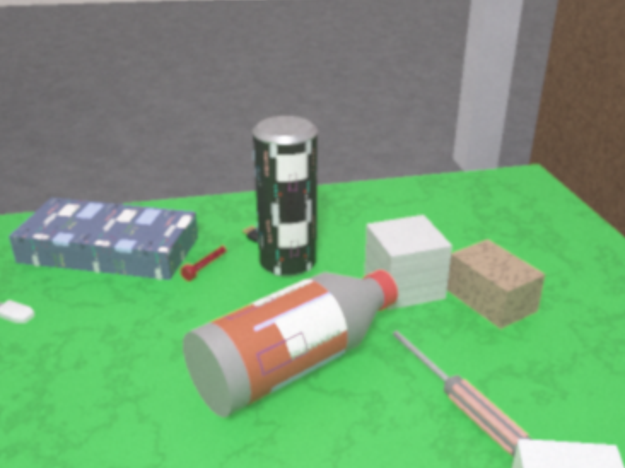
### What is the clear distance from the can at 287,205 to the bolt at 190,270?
3 centimetres

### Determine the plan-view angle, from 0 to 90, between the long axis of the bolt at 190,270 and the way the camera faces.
34°

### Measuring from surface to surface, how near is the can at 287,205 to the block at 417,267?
5 centimetres

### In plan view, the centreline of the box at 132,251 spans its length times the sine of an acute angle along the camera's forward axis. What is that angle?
11°

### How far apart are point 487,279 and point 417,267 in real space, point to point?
6 centimetres

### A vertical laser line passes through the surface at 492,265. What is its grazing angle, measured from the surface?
90°

